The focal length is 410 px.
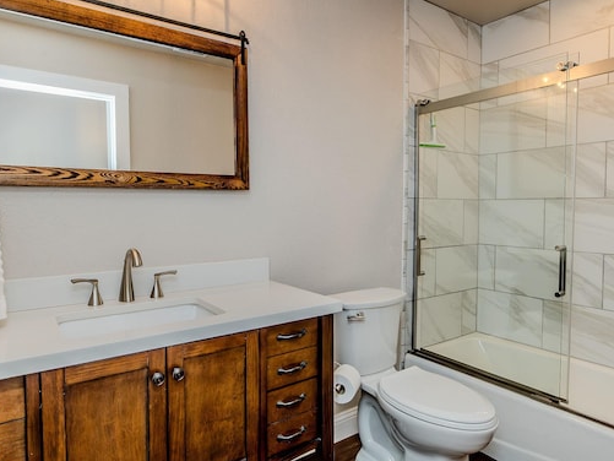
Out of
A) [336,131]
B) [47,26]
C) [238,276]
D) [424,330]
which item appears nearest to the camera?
[47,26]

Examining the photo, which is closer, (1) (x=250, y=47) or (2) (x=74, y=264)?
(2) (x=74, y=264)

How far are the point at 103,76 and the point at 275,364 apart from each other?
4.02 feet

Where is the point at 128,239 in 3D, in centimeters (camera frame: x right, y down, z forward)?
(-70, 4, 154)

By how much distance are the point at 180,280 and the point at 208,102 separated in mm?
765

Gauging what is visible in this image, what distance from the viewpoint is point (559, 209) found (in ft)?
7.10

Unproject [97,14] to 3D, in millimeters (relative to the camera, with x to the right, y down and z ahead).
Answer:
(-767, -789, 1441)

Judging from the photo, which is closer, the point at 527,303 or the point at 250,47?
the point at 250,47

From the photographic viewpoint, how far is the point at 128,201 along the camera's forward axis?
5.05 ft

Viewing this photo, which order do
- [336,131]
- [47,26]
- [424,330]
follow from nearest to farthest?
[47,26], [336,131], [424,330]

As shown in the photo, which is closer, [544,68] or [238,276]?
[238,276]

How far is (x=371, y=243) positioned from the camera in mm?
2332

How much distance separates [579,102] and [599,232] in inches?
29.0

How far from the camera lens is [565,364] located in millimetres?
2055

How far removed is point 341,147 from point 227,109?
2.24 ft

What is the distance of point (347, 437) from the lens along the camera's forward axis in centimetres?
219

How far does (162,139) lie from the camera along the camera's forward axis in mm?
1604

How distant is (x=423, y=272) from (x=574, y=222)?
0.88m

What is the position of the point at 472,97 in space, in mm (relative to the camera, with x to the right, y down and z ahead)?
(940, -760, 2395)

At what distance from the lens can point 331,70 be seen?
212 cm

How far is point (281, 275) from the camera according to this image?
77.5 inches

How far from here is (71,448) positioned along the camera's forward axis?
3.26 ft

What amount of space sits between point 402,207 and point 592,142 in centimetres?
109
